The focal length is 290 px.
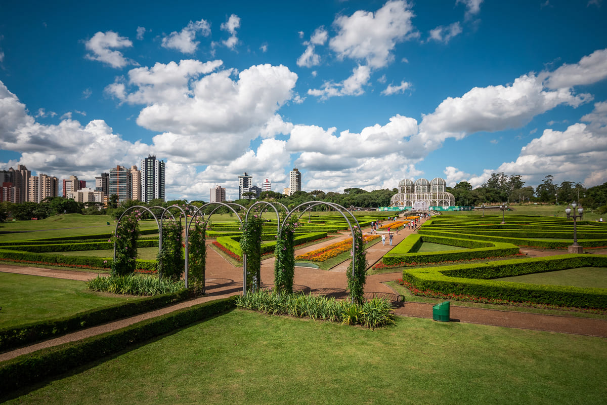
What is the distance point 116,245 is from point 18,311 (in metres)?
3.98

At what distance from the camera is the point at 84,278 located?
48.9 feet

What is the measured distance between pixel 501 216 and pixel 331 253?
43891mm

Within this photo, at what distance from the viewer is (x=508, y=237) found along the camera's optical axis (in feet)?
83.4

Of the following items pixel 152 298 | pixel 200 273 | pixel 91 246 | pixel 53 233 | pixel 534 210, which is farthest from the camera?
pixel 534 210

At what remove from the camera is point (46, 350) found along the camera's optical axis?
6.22 meters

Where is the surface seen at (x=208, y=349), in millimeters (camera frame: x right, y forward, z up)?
(-2414, 7352, -3721)

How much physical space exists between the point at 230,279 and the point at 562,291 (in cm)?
1402

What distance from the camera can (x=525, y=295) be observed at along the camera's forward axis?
425 inches

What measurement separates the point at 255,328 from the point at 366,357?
351 cm

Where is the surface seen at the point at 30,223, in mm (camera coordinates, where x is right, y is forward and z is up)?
(-45380, 48281, -3407)

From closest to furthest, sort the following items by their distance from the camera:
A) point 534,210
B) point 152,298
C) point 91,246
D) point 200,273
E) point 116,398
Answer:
1. point 116,398
2. point 152,298
3. point 200,273
4. point 91,246
5. point 534,210

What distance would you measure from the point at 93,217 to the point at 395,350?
66112mm

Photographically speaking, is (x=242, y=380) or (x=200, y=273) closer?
(x=242, y=380)

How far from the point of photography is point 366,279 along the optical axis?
49.4 feet

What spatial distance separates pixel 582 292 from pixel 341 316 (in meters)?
8.59

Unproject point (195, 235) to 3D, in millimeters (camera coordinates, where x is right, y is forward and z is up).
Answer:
(-4699, 12633, -1442)

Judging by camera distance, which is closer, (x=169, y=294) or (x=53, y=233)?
(x=169, y=294)

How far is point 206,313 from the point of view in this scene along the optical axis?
966 cm

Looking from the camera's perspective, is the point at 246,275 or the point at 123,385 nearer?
the point at 123,385

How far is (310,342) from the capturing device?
7.73 m

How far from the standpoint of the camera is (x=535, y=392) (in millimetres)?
5535

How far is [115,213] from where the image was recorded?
157ft
